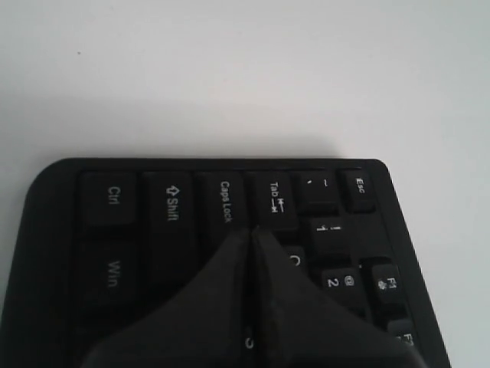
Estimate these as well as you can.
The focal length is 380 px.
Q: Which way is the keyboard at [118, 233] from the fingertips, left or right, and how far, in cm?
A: 4.1 cm to the left
